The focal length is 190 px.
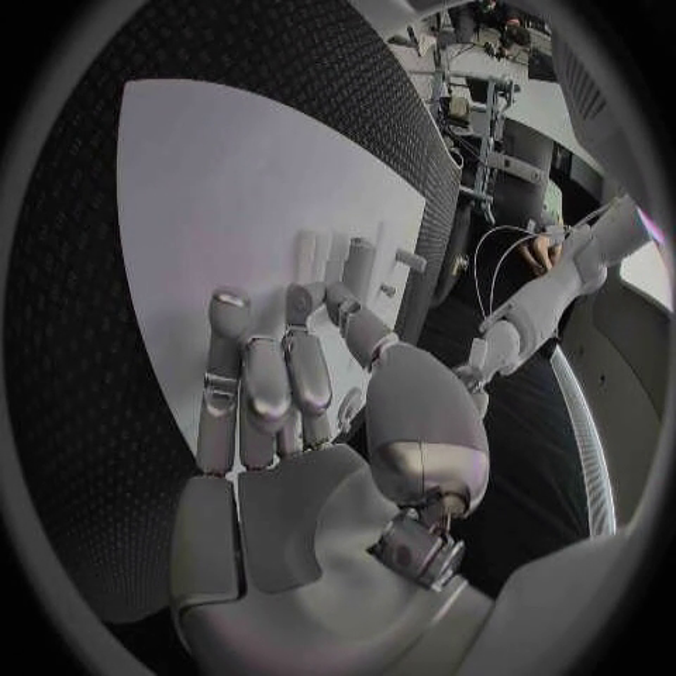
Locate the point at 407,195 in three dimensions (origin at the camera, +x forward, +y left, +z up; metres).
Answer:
(0.232, -0.104, 0.161)

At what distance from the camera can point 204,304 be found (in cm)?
9.7

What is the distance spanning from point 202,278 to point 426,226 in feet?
1.288

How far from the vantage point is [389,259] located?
0.818ft

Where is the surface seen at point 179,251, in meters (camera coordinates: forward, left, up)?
(0.075, 0.081, 0.035)

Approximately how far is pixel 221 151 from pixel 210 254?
0.152ft

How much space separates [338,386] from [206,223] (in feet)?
0.792

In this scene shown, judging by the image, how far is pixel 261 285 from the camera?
4.87 inches

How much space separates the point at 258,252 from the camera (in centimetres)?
11.2

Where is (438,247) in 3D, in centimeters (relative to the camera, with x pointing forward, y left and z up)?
(48.2, -30.3, 20.5)

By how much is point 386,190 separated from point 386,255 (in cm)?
6.8

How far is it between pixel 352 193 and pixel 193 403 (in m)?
0.191

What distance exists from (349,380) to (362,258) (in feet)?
0.625

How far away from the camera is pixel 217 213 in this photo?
8.3cm

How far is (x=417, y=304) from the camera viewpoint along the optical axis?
507 millimetres

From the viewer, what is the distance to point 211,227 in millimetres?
84

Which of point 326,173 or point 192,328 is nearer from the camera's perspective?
point 192,328

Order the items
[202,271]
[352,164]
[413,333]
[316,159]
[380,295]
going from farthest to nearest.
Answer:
[413,333] > [380,295] > [352,164] > [316,159] > [202,271]

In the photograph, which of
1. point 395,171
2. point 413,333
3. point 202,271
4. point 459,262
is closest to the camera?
point 202,271

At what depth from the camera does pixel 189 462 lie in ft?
0.393

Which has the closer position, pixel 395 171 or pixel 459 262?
pixel 395 171

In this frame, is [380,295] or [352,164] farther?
[380,295]

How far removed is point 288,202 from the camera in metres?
0.114
